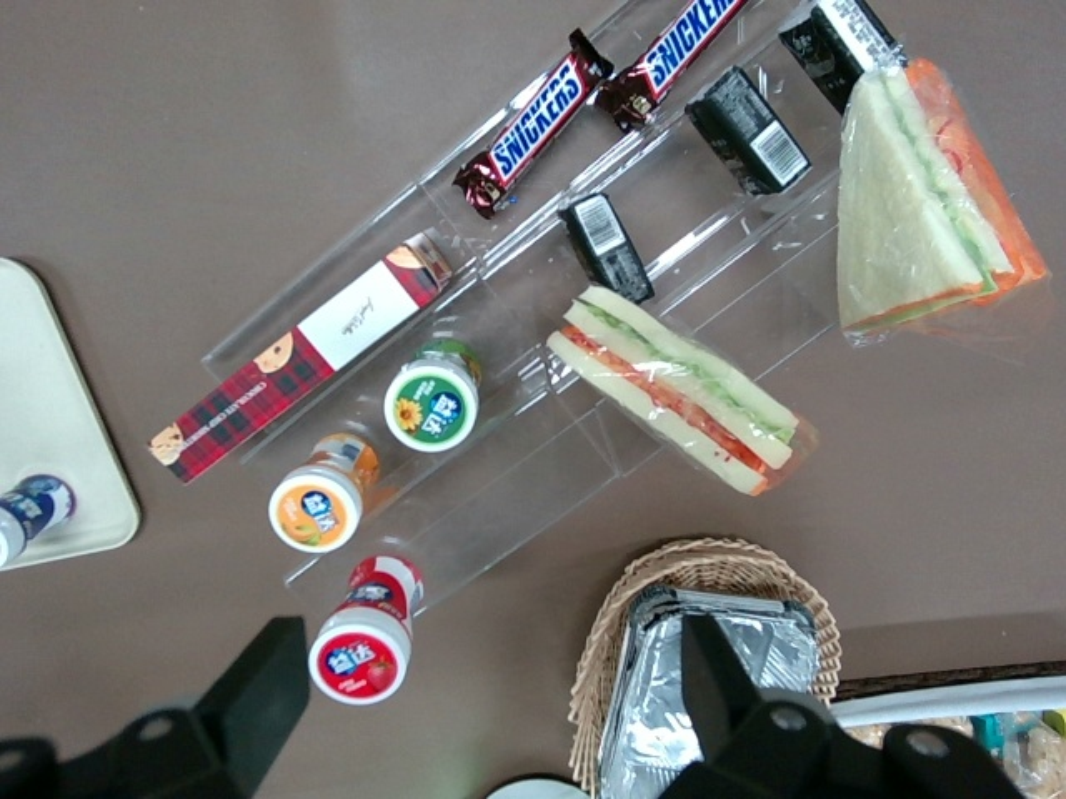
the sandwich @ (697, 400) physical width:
2.0 inches.
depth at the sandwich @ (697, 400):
13.0 inches.
